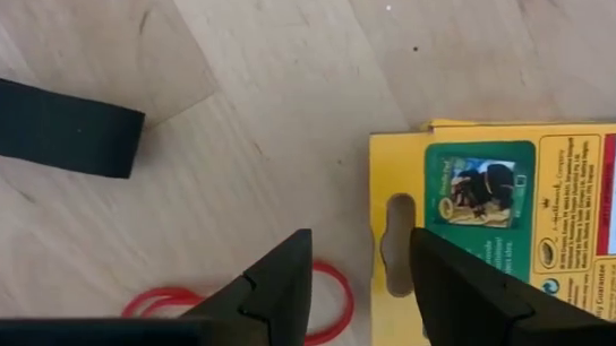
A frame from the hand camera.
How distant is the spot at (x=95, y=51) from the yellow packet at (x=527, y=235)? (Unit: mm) 142 mm.
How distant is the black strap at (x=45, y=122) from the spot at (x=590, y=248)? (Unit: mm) 164 mm.
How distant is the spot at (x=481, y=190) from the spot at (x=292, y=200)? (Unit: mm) 58 mm.
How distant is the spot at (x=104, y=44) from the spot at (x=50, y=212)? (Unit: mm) 56 mm.
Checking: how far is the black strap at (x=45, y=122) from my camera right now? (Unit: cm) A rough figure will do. 10 cm.
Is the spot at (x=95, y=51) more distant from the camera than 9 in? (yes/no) No.
